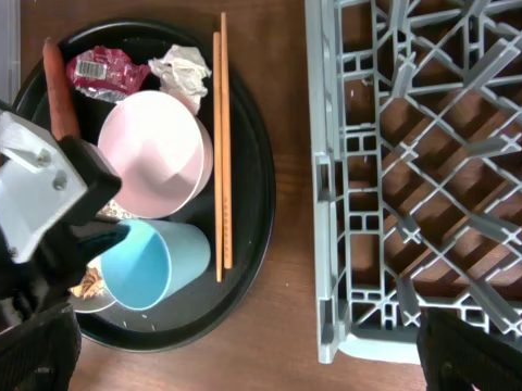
After mirroring the image top-to-bottom, on which side of the gripper, left or right, would the white tissue sit? left
If the image were rotated a full 360 degrees, which side would the white-pink bowl at [153, 144] be on, left or right? left
If the camera panned right, would the white tissue's distance from the centre of the view grow? yes
